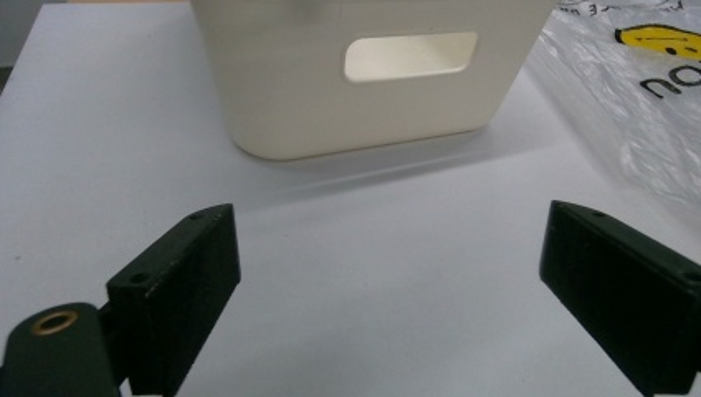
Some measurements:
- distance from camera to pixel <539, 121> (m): 0.257
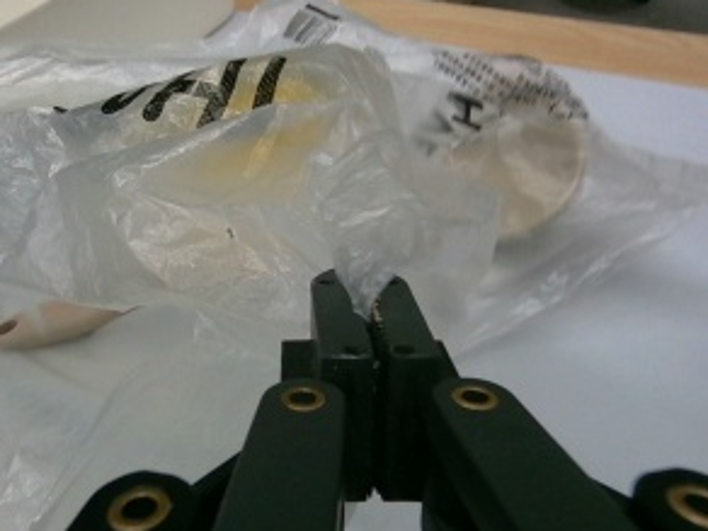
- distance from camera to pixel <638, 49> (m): 0.395
